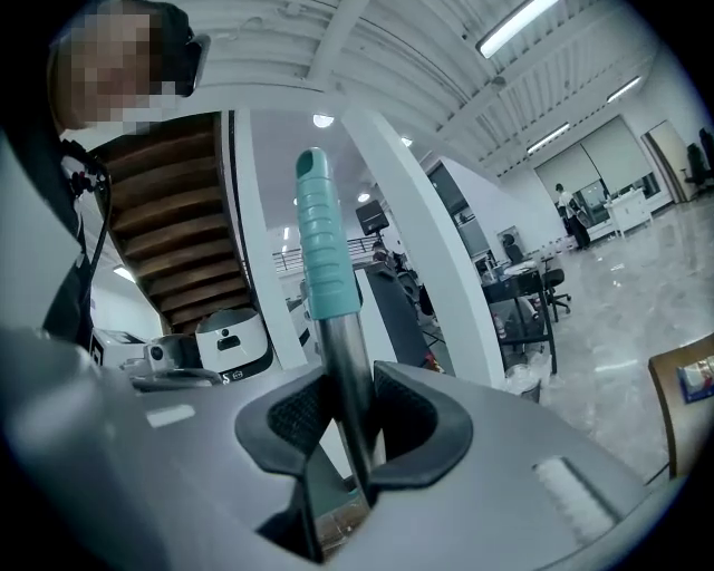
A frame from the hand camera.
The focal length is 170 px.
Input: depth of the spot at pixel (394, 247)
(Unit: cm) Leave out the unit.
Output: 836.5
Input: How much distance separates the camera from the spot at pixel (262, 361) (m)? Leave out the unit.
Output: 1.047
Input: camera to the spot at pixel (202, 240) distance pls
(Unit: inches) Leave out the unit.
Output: 53.3
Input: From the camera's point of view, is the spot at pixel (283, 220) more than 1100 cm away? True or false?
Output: false
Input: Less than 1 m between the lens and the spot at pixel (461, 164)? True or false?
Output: false
